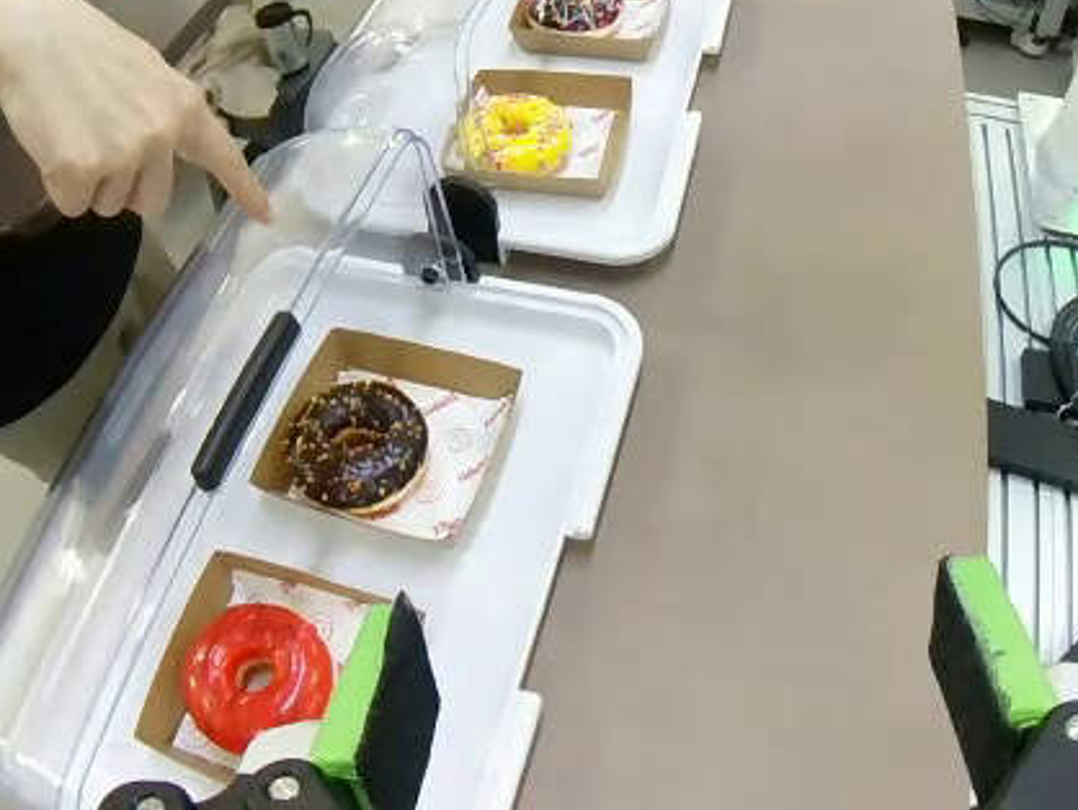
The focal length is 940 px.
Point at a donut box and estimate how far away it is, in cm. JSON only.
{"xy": [462, 393], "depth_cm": 62.4}
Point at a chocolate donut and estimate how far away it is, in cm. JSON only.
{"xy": [354, 455], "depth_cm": 56.7}
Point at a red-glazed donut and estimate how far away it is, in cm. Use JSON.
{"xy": [251, 638], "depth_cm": 48.7}
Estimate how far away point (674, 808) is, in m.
0.46
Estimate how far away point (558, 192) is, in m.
0.73
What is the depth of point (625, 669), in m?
0.51
